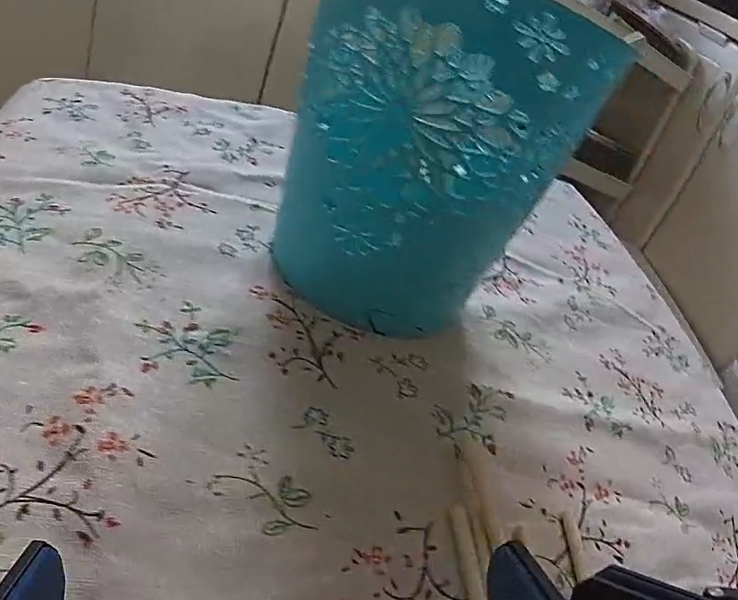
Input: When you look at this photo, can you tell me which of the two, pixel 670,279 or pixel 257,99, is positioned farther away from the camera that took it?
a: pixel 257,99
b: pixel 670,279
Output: a
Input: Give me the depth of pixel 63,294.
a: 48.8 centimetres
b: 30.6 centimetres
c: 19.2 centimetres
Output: c
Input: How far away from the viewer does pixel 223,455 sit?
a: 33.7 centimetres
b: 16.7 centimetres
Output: b
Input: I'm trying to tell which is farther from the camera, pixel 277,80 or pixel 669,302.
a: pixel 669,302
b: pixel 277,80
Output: b
